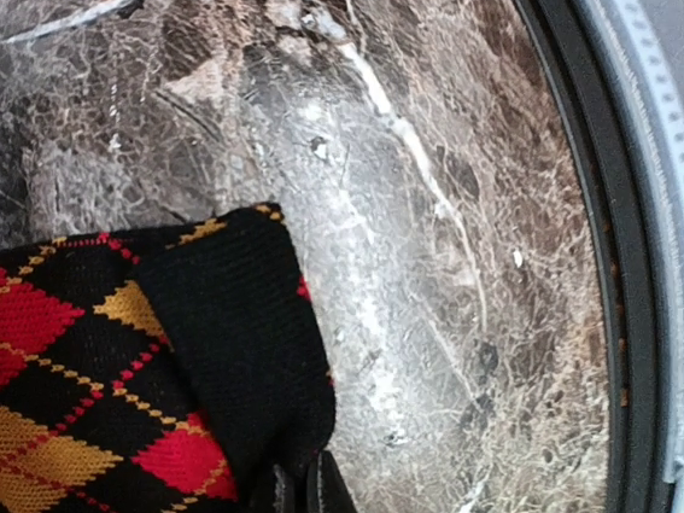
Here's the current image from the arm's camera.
[request] My fingers vs the argyle sock: how far apart, left to right? (in cm) Use signs: + is right.
[reply] -4.2
[request] Looking at the wrist camera feed, what's the up/down separation between the argyle sock and the gripper's pointing line? (in cm) Positive means up.
[reply] 2.5
